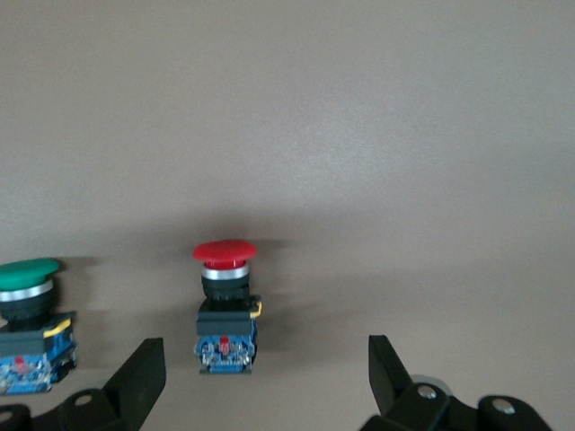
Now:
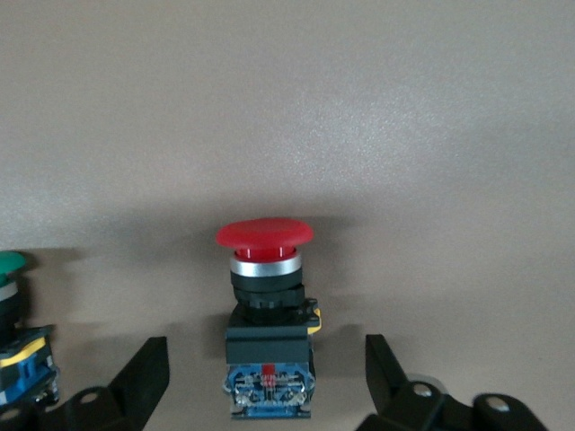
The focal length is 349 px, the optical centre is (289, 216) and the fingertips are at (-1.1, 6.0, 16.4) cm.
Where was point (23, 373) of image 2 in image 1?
[56, 343]
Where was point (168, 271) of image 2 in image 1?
[159, 274]
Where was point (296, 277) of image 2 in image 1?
[244, 280]
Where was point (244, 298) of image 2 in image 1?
[209, 293]
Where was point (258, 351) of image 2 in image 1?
[218, 327]
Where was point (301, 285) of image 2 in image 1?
[247, 286]
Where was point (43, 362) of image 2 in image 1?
[67, 337]
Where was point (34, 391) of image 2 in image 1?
[62, 357]
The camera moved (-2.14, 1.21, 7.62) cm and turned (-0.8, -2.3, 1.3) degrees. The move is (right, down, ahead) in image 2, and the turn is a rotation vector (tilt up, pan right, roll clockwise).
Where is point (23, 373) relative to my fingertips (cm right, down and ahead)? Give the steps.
Same point in image 1: (56, 343)
Lens distortion: small
Without the rotation = (56, 343) rotated by (0.8, 2.3, -1.3) degrees = (80, 339)
Shift in x = 80 - 23 = 57 px
Pixels from centre = 80 - 289 = -209 px
Depth = (focal length · move right - pixels from centre · move ahead) / shift = (349 · (-2.14) - (-209) · 7.62) / 57 = (-746.86 - (-1592.58)) / 57 = 845.72 / 57 = 14.8 cm
Right of the camera = (x - centre x) · depth / focal length = (23 - 289) · 14.8 / 349 = -11.3 cm
Down from the camera = (y - centre y) · depth / focal length = (373 - 216) · 14.8 / 349 = 6.7 cm
Offset = (right, down, depth) - fingertips = (-11.3, 6.7, 14.8) - (-1.1, 6.0, 16.4) = (-10.2, 0.7, -1.6) cm
Would closing now pinch that exact spot? no
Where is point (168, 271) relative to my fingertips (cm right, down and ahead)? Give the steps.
Same point in image 1: (159, 274)
Lens distortion: small
Without the rotation = (159, 274) rotated by (0.8, 2.3, -1.3) degrees = (176, 271)
Shift in x = 176 - 168 = 8 px, too small to triangulate
Estimated depth ≈ 16.4 cm
Right of the camera = (x - centre x) · depth / focal length = (168 - 289) · 16.4 / 349 = -5.7 cm
Down from the camera = (y - centre y) · depth / focal length = (271 - 216) · 16.4 / 349 = 2.6 cm
Offset = (right, down, depth) - fingertips = (-5.7, 2.6, 16.4) - (-1.1, 6.0, 16.4) = (-4.6, -3.4, 0.0) cm
Would closing now pinch that exact spot? no
